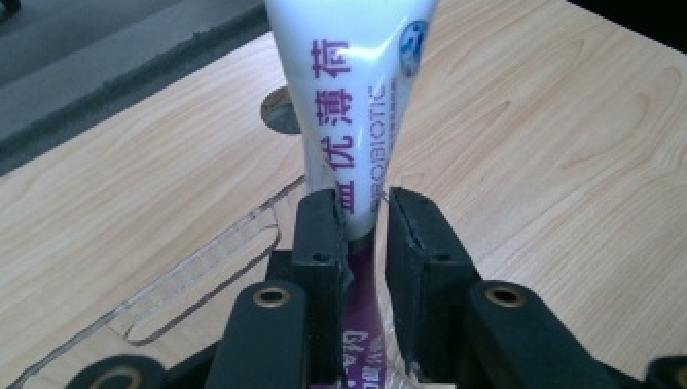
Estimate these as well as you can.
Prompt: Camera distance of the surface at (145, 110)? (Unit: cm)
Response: about 32 cm

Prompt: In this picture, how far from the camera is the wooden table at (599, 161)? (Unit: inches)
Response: about 11 in

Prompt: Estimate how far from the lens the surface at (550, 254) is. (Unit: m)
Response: about 0.25 m

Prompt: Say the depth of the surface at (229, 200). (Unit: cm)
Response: about 27 cm

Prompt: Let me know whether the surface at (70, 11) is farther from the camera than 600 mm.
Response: yes

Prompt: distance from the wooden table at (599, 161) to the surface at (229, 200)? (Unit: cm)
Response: about 23 cm

